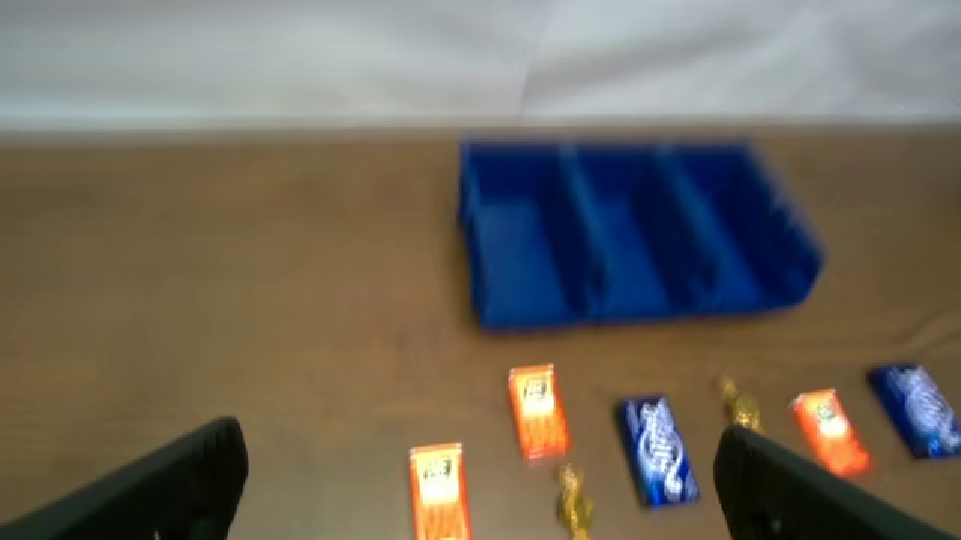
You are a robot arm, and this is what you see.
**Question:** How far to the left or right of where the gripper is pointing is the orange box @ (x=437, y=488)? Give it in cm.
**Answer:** Probably 3.3 centimetres left.

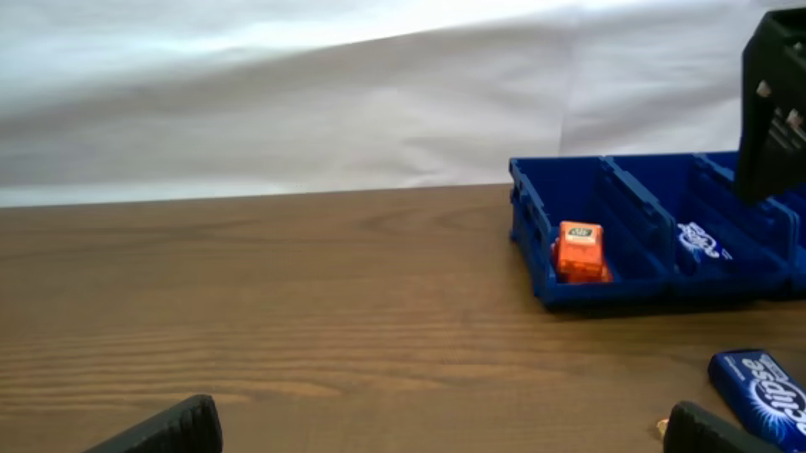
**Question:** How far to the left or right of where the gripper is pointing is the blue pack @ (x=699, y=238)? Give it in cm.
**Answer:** Probably 22.8 centimetres right.

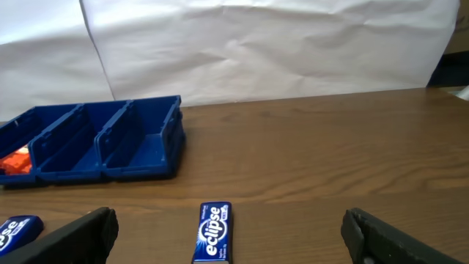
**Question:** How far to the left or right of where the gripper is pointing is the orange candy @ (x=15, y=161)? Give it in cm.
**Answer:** Probably 35.1 centimetres left.

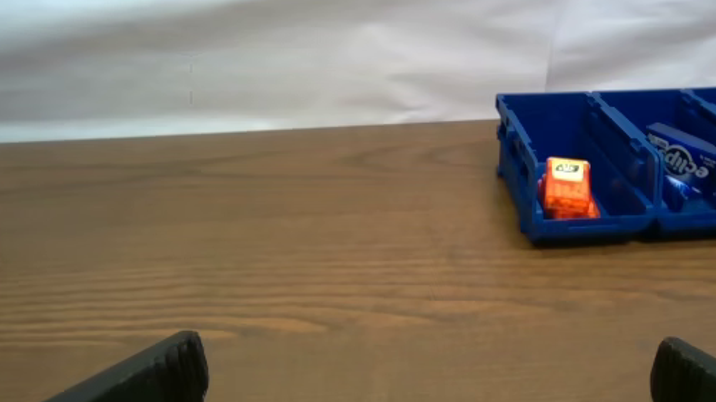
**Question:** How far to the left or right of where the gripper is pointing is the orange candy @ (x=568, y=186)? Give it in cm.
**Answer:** Probably 10.7 centimetres right.

